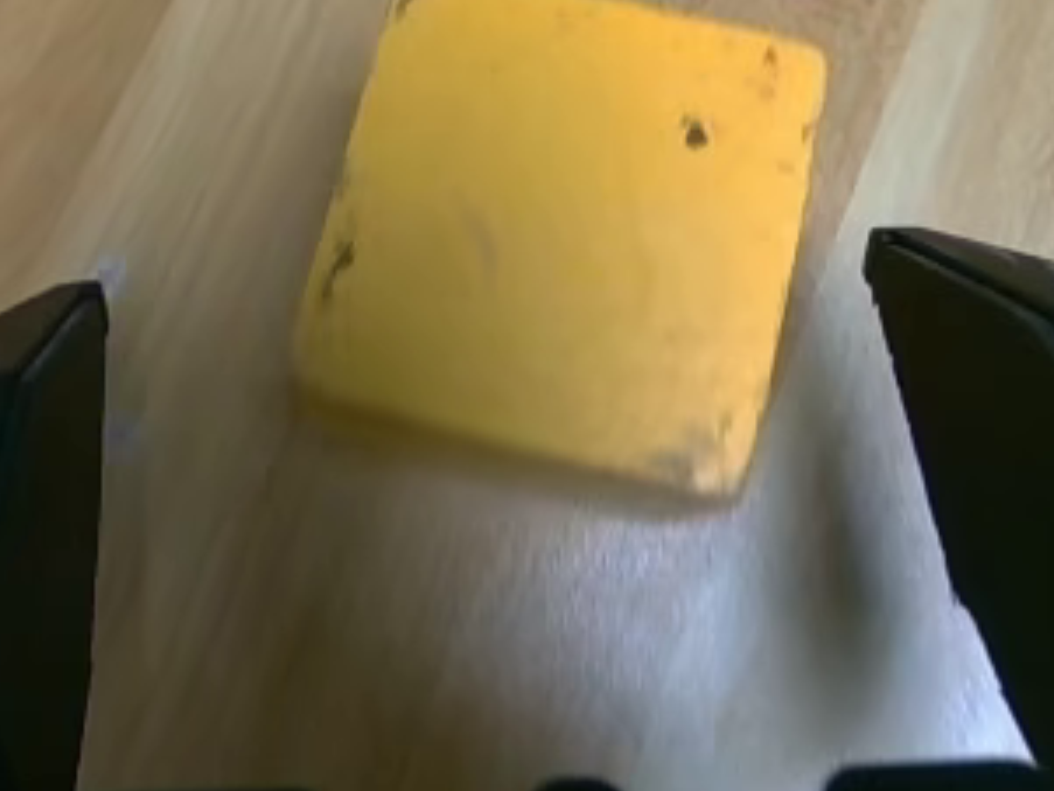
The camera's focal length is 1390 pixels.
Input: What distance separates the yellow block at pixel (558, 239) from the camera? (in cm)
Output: 12.0cm
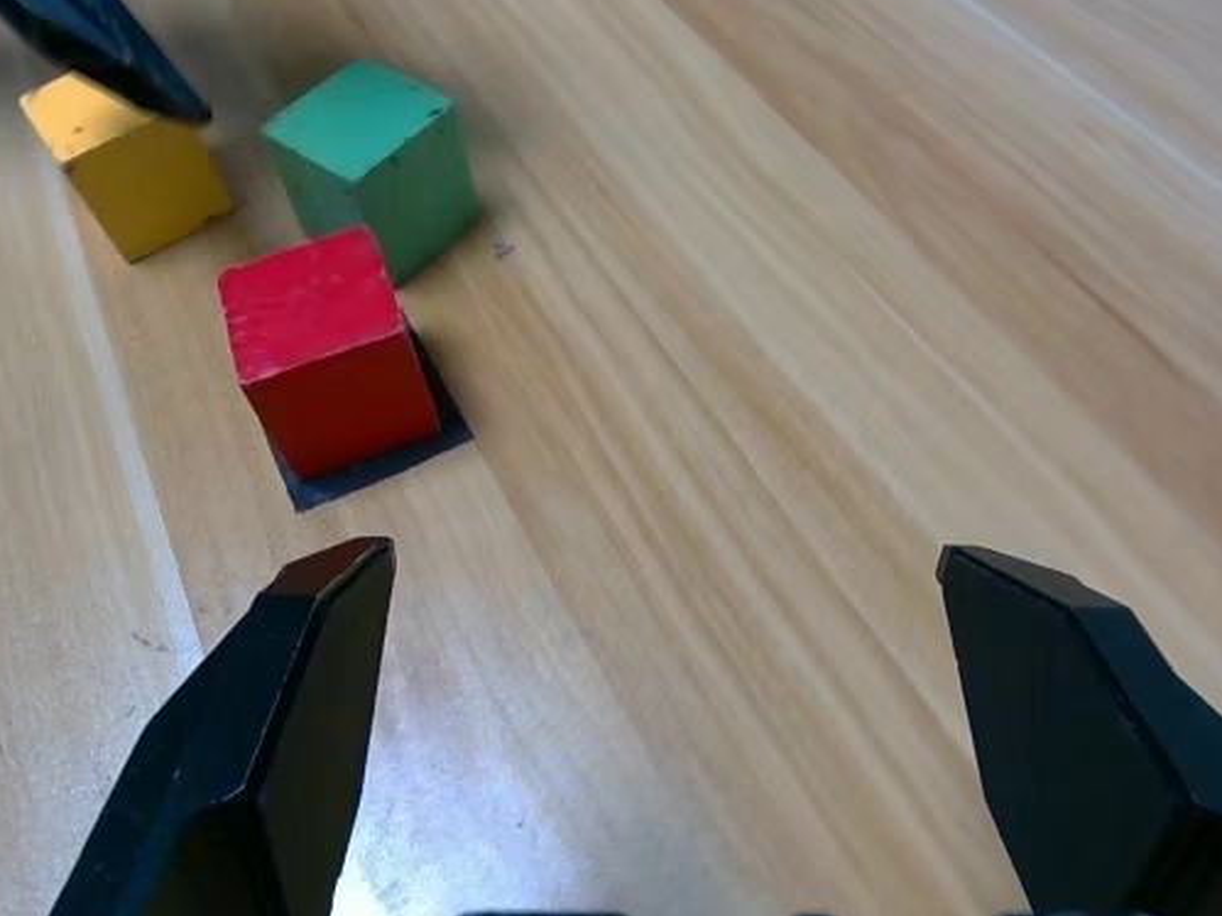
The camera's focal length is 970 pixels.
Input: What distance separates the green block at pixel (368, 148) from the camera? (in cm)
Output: 25.8cm
